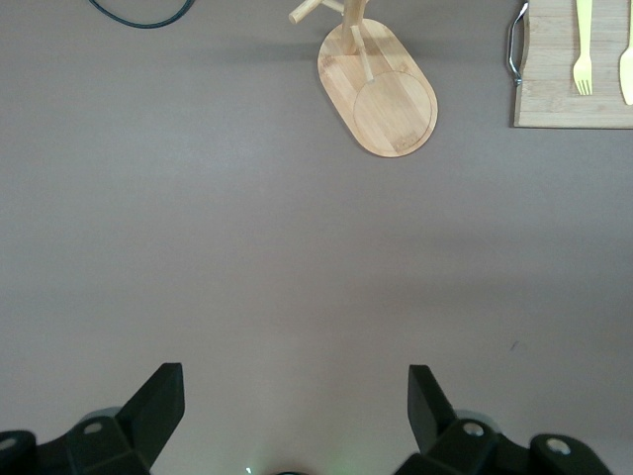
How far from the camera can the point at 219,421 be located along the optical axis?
0.686 metres

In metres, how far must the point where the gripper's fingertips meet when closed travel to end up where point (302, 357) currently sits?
0.518

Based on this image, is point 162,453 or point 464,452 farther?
point 162,453

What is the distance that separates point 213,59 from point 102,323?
0.479 m

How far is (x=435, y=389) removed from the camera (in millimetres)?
129

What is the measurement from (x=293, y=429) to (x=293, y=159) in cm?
47.4

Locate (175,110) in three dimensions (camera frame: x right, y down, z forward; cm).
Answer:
(-22.9, -20.9, 60.5)

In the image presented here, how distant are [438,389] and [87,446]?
0.104 meters

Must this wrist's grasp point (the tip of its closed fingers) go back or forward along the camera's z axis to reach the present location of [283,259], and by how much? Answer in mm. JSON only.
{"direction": "forward", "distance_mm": 473}

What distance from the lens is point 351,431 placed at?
683 mm

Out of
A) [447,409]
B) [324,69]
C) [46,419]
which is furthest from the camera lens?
[46,419]

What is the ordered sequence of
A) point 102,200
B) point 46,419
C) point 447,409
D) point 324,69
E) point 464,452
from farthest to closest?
point 46,419 → point 102,200 → point 324,69 → point 447,409 → point 464,452

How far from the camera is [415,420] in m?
0.136

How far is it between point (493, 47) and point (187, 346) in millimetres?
695

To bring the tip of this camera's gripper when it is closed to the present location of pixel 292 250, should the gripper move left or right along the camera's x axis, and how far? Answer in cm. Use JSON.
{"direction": "left", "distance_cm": 3.5}

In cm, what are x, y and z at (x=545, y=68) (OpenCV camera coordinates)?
(33.7, -25.8, 56.7)

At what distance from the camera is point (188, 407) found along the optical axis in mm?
683

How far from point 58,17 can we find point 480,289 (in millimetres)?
796

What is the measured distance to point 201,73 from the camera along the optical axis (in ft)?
1.955

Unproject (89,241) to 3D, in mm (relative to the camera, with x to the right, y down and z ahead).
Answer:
(-387, 0, 640)

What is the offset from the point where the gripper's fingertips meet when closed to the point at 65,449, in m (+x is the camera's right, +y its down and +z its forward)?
(-0.057, -0.007, -0.064)

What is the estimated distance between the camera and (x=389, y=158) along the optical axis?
0.609 meters

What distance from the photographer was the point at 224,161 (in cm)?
61.6

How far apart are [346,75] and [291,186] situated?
0.621ft

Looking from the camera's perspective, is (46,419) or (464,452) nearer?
(464,452)

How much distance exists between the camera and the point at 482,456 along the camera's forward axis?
0.094 m

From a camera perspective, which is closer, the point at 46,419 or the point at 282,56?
the point at 282,56
